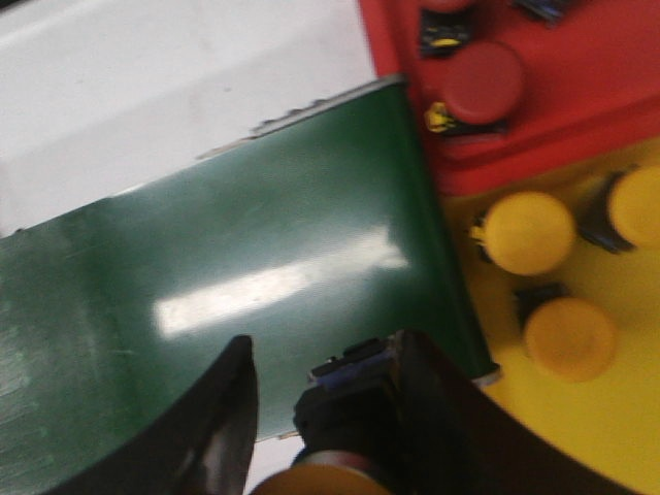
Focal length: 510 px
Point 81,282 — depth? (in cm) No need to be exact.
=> Looks like 28 cm.
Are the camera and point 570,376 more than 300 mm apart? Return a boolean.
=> False
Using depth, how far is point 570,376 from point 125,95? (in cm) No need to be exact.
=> Roughly 32 cm in a straight line.
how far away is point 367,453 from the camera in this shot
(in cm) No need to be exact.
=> 9 cm from the camera.
